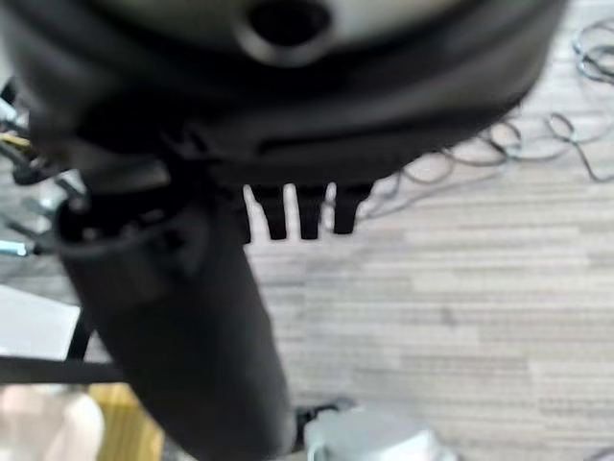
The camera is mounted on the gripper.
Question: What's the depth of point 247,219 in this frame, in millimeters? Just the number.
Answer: 84

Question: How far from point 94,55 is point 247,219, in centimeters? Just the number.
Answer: 5.0

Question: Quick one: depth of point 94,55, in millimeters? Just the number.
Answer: 39

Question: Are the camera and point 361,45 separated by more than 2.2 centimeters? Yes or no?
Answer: Yes

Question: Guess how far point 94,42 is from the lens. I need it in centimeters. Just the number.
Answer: 3.9

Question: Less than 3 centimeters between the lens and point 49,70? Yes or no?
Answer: No

